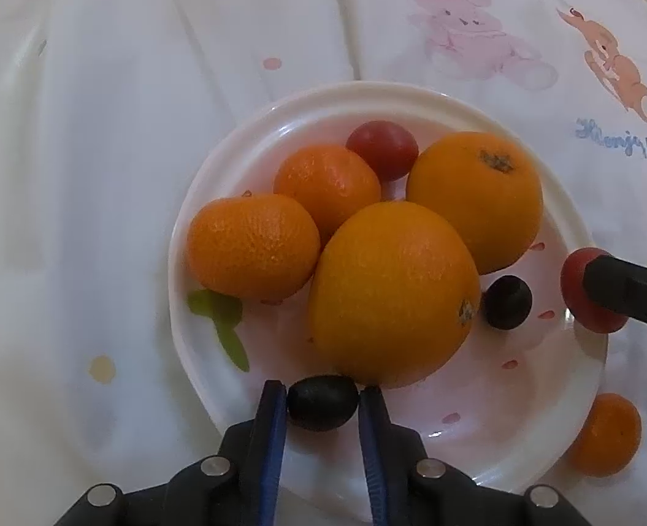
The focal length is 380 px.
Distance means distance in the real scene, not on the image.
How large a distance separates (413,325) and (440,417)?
67mm

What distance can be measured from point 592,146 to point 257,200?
22.8 centimetres

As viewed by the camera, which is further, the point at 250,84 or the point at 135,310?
the point at 250,84

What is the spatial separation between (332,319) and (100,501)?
0.079 m

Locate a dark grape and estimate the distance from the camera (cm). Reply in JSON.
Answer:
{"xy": [507, 302], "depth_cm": 15.1}

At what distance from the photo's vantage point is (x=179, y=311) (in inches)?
4.88

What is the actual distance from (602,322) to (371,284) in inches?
3.99

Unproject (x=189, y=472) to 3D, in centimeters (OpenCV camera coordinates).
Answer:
(-3.0, 4.6, 7.1)

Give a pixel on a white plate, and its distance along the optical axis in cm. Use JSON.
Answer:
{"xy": [533, 441], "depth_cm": 12.8}

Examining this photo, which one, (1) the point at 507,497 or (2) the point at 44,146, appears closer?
(1) the point at 507,497

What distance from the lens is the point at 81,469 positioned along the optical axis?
0.102 m

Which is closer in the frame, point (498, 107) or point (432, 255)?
point (432, 255)

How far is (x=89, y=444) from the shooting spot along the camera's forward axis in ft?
0.345

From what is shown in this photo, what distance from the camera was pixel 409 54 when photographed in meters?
0.208

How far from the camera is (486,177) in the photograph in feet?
0.437

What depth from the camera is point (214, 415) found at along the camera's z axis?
0.365 ft

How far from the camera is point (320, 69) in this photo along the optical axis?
19.3 centimetres

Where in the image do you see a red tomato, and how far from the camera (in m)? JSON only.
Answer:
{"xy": [383, 149], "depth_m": 0.159}

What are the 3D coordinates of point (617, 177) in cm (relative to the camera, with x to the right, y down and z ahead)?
(20.1, -6.5, 19.8)

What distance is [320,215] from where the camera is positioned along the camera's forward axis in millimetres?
138
